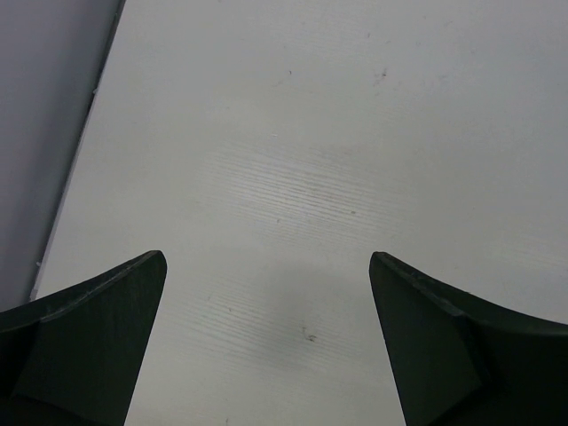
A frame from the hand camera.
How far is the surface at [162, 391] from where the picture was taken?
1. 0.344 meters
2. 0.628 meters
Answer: 1
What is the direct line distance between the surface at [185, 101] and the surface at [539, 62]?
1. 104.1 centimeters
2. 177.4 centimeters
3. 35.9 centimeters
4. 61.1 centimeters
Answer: 3
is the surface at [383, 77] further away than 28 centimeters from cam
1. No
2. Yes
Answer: 2
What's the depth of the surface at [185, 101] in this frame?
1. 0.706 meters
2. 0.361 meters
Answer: 2
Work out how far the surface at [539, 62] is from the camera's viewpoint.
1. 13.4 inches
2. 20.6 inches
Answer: 1
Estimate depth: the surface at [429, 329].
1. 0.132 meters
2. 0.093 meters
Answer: 2
